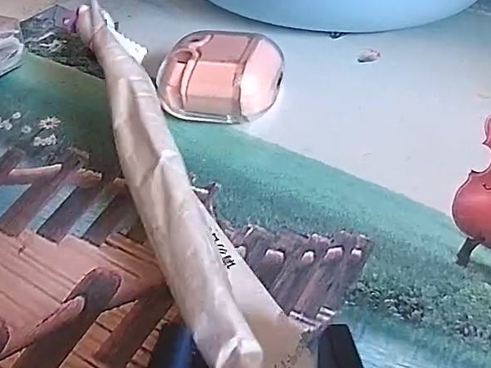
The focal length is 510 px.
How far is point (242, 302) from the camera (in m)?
0.129
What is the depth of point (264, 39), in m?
0.197
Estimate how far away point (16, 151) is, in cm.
20.7
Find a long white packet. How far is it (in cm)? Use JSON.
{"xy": [259, 355], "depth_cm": 11.8}
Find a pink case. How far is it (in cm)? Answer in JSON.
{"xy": [221, 77], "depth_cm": 18.5}
